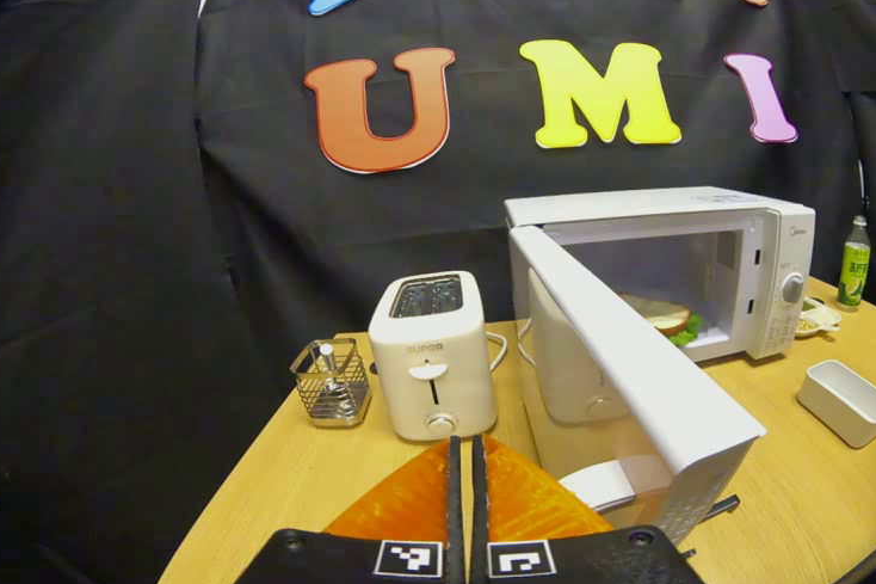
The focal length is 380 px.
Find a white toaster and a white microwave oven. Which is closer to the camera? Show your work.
White toaster: at (435, 356), depth: about 34.9 cm
White microwave oven: at (764, 254), depth: about 39.0 cm
Compare the depths: 34.9 < 39.0
Closer to the camera: white toaster
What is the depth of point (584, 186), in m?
0.754
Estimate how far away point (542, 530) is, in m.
0.075
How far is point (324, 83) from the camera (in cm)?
63.1
